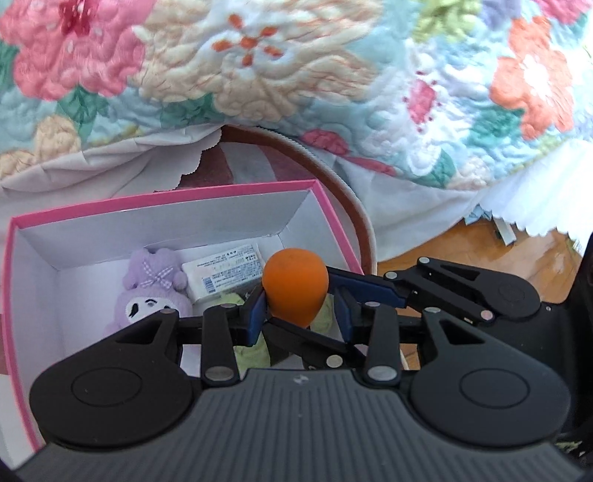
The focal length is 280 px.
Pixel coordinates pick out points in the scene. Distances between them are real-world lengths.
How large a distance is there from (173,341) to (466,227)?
65.8 centimetres

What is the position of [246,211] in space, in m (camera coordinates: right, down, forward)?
(-0.050, -0.017, 0.260)

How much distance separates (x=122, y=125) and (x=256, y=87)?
0.410 ft

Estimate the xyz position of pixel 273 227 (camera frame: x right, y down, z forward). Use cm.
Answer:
(-2.9, -0.1, 31.7)

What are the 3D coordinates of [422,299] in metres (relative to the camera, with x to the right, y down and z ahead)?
(0.070, 0.040, 0.142)

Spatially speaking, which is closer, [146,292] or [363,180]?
[146,292]

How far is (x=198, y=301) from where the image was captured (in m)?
0.249

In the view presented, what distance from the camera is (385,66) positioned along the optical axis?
0.156 meters

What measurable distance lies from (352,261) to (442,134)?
157mm

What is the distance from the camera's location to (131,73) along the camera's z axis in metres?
0.144

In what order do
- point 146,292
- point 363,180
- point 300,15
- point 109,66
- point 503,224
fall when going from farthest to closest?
point 503,224, point 363,180, point 146,292, point 109,66, point 300,15

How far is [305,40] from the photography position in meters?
0.131

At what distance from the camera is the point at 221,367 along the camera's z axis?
0.063 meters

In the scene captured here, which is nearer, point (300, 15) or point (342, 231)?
point (300, 15)

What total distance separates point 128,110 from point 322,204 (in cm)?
19.2

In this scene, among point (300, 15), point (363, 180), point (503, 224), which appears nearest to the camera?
point (300, 15)

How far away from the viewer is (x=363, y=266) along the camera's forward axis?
355mm

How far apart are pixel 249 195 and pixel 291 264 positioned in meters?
0.109

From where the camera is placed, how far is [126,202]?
182mm

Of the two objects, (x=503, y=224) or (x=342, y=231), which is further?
(x=503, y=224)

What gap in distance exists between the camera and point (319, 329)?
23.6cm

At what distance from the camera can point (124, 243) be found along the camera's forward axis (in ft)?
0.743

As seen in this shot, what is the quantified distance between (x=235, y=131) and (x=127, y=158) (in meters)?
0.112
